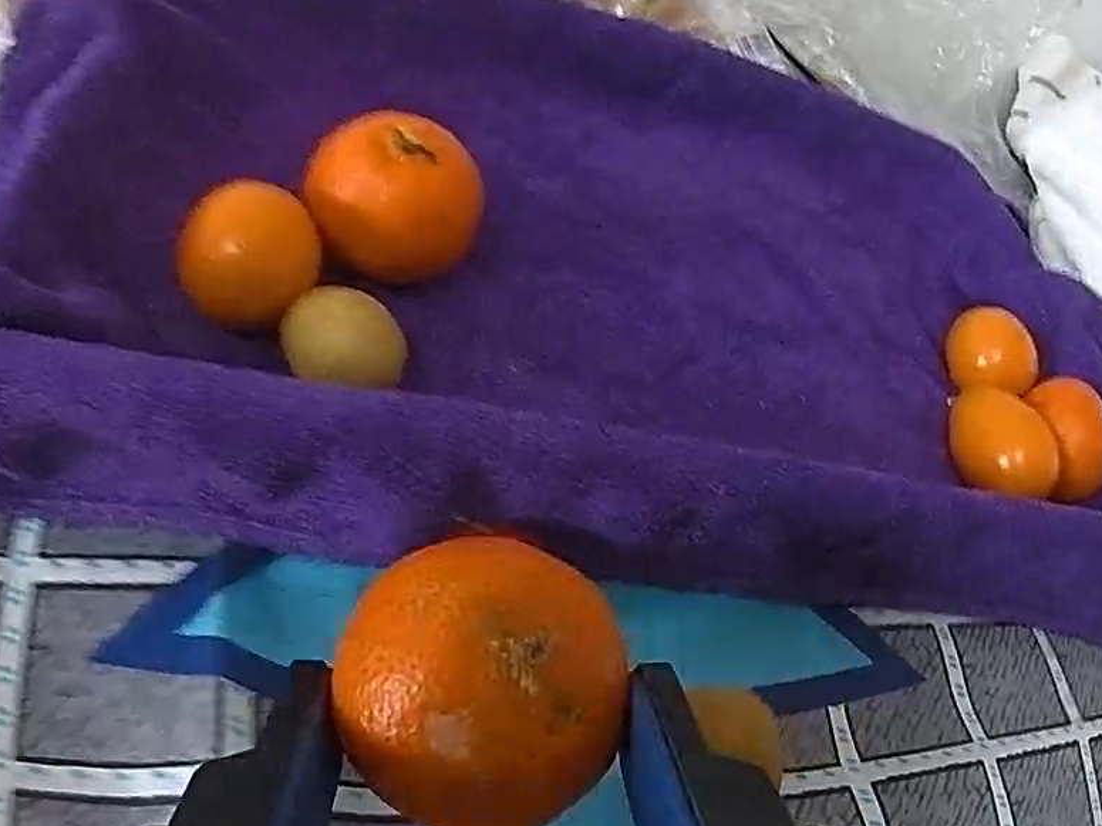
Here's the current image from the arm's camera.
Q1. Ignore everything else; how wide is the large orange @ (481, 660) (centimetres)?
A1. Around 3.9 centimetres, I'd say.

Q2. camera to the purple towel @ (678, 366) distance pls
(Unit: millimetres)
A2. Close to 225 millimetres.

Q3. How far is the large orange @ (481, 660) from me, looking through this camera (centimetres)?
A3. Looks like 10.4 centimetres.

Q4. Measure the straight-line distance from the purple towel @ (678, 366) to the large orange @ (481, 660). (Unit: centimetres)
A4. Around 14.0 centimetres.

